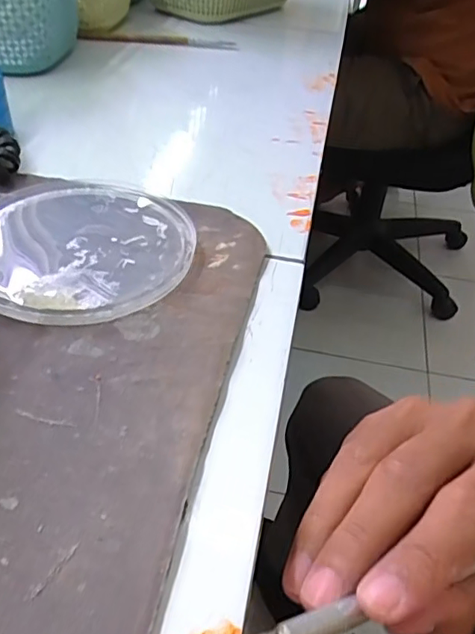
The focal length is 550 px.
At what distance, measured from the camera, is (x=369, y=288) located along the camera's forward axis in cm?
145.0

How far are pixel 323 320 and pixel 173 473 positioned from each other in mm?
1220

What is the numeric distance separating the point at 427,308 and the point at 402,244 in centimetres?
24.0

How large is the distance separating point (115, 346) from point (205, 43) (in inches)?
15.31

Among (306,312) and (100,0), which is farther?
(306,312)

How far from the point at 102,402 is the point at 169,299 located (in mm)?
60

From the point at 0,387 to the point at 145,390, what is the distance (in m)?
0.05

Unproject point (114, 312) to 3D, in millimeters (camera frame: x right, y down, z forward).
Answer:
(-50, -2, 221)

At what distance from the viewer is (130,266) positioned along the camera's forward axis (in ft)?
0.79

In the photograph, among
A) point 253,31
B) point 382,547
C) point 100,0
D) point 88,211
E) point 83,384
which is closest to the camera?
point 382,547

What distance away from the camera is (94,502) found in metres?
0.16

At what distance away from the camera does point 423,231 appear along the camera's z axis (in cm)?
162.2

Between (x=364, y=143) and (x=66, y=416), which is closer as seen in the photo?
(x=66, y=416)

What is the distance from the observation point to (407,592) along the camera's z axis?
15.3 centimetres

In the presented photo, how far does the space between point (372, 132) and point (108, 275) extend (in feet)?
3.51

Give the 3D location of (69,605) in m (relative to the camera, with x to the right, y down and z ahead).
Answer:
(-0.044, 0.075, 0.140)

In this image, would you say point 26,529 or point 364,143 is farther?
point 364,143

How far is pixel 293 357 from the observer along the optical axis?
51.66 inches

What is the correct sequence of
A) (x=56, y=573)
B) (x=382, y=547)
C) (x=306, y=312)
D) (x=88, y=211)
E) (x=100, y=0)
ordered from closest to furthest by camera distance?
(x=56, y=573)
(x=382, y=547)
(x=88, y=211)
(x=100, y=0)
(x=306, y=312)

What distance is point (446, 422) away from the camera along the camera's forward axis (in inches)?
8.27

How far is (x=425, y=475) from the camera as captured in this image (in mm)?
176

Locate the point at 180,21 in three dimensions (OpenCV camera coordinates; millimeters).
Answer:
(-57, -294, 554)

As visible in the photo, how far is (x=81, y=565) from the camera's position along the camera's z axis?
5.80 inches
